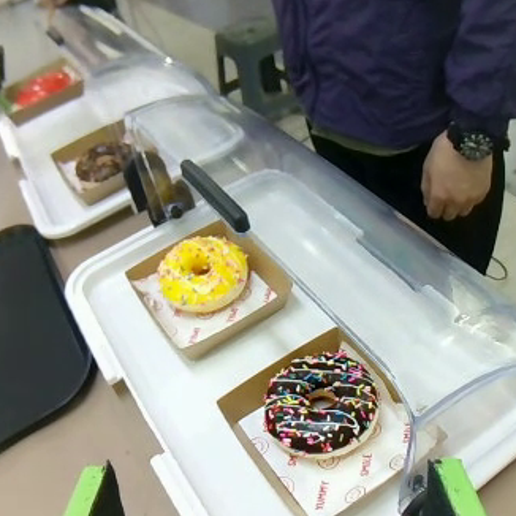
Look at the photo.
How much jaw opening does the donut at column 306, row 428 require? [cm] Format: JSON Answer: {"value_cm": 9.1}
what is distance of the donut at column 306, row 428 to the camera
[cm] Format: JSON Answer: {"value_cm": 43.8}
